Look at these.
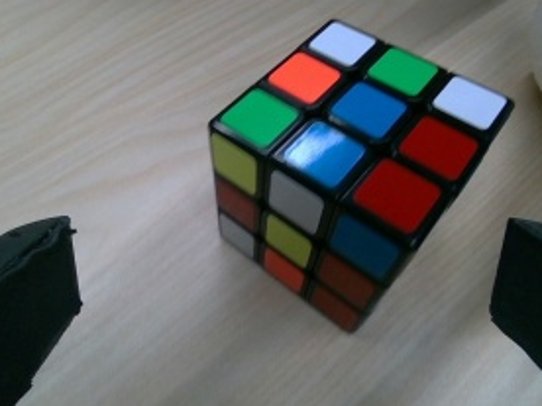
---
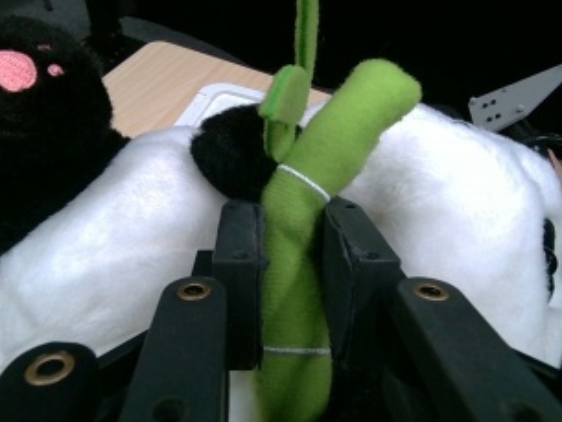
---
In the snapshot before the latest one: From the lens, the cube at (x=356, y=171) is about 4 inches away.
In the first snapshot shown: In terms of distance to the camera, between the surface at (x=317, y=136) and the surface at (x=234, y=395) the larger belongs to the surface at (x=234, y=395).
